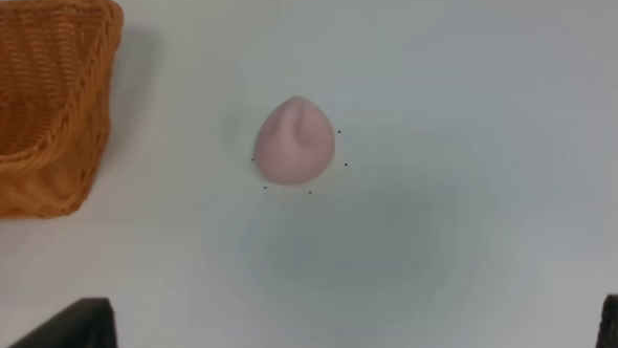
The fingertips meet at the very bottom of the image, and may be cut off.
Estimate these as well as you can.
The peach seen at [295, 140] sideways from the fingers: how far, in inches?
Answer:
left by 1.2
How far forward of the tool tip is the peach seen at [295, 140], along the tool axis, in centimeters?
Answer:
35.1
